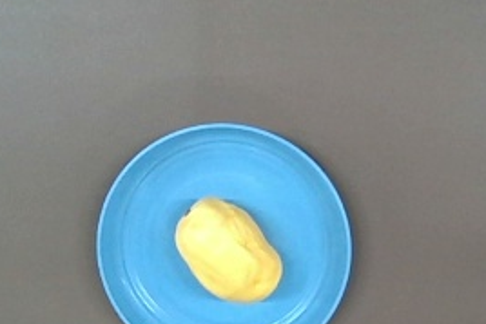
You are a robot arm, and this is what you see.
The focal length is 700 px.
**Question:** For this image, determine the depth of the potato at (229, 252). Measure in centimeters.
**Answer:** 51.6

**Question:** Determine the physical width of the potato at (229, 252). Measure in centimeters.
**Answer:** 5.9

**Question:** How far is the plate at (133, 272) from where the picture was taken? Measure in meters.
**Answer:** 0.568

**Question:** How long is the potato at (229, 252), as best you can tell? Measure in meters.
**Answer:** 0.088

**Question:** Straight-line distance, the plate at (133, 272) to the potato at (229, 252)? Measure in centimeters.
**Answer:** 9.9

